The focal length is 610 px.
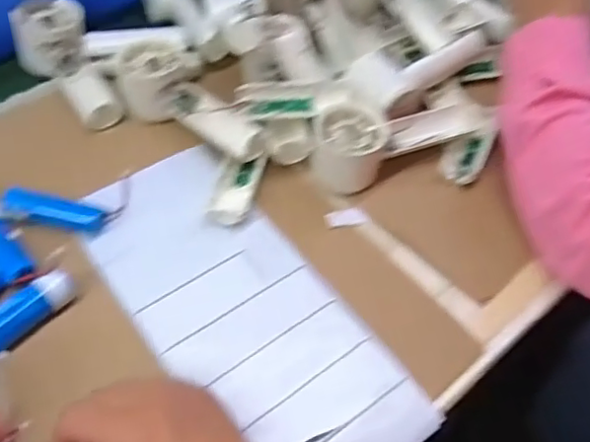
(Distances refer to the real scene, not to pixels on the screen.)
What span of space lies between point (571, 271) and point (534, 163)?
0.276ft

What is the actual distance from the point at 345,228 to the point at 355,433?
0.16 meters

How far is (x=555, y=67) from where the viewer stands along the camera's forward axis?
47.4 centimetres

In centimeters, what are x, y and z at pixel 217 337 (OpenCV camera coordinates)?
(-5.3, 8.0, 41.6)

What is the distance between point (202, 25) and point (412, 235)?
27.5 cm

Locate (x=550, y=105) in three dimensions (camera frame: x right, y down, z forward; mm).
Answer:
(188, -86, 447)

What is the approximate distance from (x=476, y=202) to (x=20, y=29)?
43.1 cm

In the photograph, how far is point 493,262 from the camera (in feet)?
1.69

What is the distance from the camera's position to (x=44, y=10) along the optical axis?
1.837ft

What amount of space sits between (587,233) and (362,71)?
0.22 metres

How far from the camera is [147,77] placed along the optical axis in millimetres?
503

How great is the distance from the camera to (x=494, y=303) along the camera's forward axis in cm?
45.0

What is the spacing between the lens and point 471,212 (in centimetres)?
51.7

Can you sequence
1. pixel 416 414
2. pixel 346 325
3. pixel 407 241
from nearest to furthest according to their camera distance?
pixel 416 414
pixel 346 325
pixel 407 241

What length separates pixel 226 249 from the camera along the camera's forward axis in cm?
46.0

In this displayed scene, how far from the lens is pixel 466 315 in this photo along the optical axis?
1.465 feet

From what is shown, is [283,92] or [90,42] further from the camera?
[90,42]

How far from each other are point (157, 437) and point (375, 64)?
13.87 inches

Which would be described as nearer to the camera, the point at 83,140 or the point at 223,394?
the point at 223,394

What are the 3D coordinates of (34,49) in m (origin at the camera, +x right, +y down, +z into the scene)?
(-0.234, -0.154, 0.543)

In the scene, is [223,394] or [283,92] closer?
[223,394]

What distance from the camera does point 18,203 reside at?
449 mm

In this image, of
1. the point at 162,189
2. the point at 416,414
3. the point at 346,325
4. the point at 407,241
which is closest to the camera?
the point at 416,414
